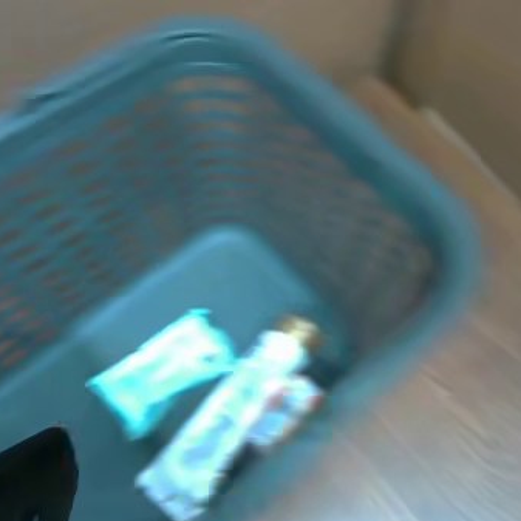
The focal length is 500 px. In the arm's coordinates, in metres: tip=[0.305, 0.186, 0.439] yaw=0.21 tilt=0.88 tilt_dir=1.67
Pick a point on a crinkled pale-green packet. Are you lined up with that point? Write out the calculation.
Crinkled pale-green packet: pixel (183, 357)
Spot straight below the gripper: (283, 485)
Offset right in the image ≈ -0.096 m
Offset up in the image ≈ 0.125 m
Image right, in the arm's axes = (cos(yaw), sin(yaw)) = (cos(0.21), sin(0.21)) = (0.978, 0.208)
Image up, in the arm's axes = (-sin(yaw), cos(yaw)) = (-0.208, 0.978)
Move = offset right × image right + offset up × image up = -0.096 × (0.978, 0.208) + 0.125 × (-0.208, 0.978) = (-0.120, 0.102) m
Goal = tip + move = (0.305, 0.186) + (-0.120, 0.102) = (0.185, 0.288) m
Length of the move = √((-0.120)² + 0.102²) = 0.157 m
Lined up (within 0.02 m)? 0.157 ≥ 0.02, so no
